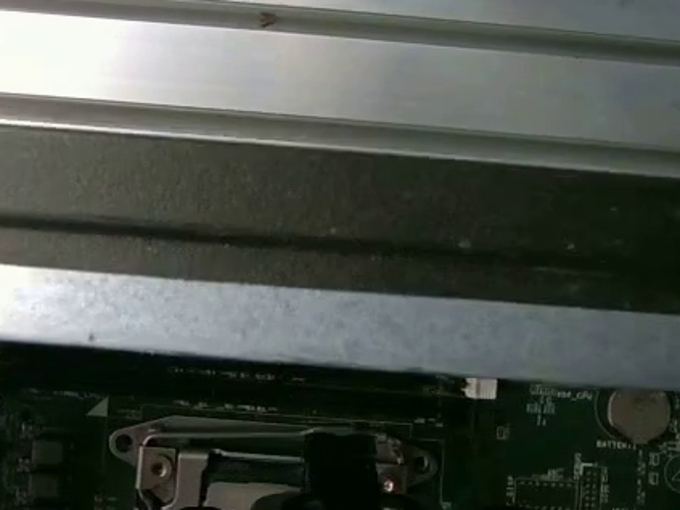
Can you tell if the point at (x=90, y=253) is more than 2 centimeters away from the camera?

Yes.

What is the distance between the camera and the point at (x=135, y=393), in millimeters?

Close to 200 millimeters.

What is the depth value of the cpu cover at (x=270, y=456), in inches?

Its depth is about 7.9 inches.

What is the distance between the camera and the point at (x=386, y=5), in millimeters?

It's about 229 millimeters away.

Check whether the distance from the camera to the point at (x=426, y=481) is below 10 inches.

Yes.

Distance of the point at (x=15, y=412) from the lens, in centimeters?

I'd estimate 19.7 centimeters.

